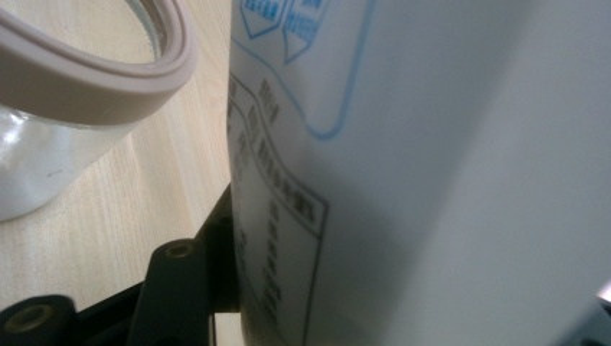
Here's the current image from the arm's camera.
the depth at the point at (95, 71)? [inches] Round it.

I'd say 3 inches.

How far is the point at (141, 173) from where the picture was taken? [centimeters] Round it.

The depth is 17 centimeters.

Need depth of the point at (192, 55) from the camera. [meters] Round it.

Roughly 0.10 meters.

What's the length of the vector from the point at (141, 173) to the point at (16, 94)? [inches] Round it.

~5 inches

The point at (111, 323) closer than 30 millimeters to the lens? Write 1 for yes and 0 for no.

0

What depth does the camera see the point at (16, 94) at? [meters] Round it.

About 0.06 meters.

